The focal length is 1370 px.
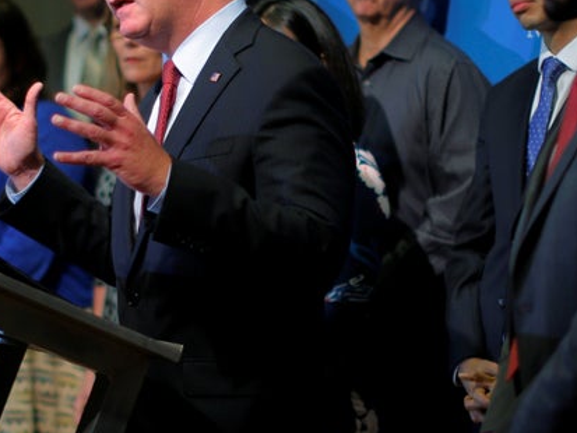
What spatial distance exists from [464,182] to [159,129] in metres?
1.23

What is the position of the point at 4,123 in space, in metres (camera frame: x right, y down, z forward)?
(-0.54, -0.18, 2.58)

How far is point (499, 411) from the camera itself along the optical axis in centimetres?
217

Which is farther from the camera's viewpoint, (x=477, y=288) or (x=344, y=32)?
(x=344, y=32)

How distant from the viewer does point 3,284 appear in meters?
2.01

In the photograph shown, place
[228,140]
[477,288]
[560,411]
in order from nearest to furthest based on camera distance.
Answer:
1. [560,411]
2. [228,140]
3. [477,288]

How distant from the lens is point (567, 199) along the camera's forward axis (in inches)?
79.8

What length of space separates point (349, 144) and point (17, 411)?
6.16ft

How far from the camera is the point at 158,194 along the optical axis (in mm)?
2236

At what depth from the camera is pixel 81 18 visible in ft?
16.6

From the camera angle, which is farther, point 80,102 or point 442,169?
point 442,169

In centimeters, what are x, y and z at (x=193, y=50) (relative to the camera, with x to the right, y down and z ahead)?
(-18, -32, 261)

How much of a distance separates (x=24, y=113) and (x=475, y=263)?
1.18 m

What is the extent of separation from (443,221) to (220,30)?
1178 mm

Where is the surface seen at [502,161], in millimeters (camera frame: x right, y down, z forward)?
(468, -121, 3015)

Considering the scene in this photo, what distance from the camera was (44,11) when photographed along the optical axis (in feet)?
20.7

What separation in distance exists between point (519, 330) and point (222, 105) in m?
0.72

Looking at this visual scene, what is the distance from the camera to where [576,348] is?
76.7 inches

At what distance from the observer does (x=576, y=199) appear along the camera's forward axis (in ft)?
6.61

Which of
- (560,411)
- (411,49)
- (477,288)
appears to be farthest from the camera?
(411,49)

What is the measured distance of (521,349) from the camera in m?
2.11

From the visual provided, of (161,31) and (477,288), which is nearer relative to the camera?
(161,31)

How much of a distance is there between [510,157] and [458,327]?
427mm
